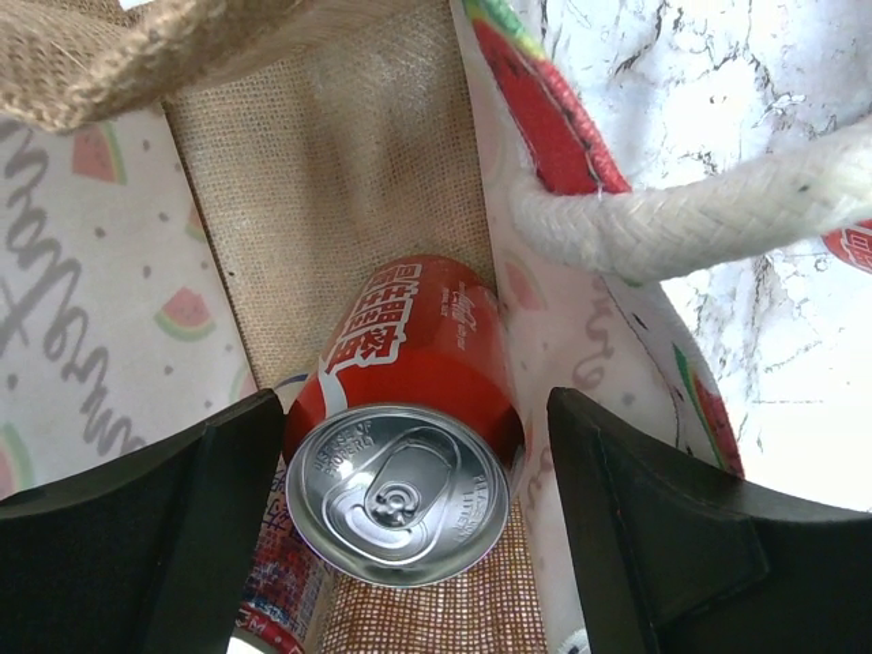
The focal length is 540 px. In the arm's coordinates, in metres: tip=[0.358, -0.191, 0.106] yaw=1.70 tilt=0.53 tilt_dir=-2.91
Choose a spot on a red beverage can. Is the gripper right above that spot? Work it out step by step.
Red beverage can: pixel (410, 410)
Going straight down, the gripper lands at: (415, 400)
Error right in the image ≈ 0.002 m
Error up in the image ≈ 0.012 m
Image right, in the arm's axes = (cos(yaw), sin(yaw)) = (cos(1.70), sin(1.70)) = (-0.129, 0.992)
Image up, in the arm's axes = (-sin(yaw), cos(yaw)) = (-0.992, -0.129)
Move = error right × image right + error up × image up = 0.002 × (-0.129, 0.992) + 0.012 × (-0.992, -0.129) = (-0.012, 0.000) m
Goal = tip + move = (0.358, -0.191) + (-0.012, 0.000) = (0.346, -0.191) m
Distance to move = √((-0.012)² + 0.000²) = 0.012 m
Lined up (within 0.02 m)? 0.012 < 0.02, so yes
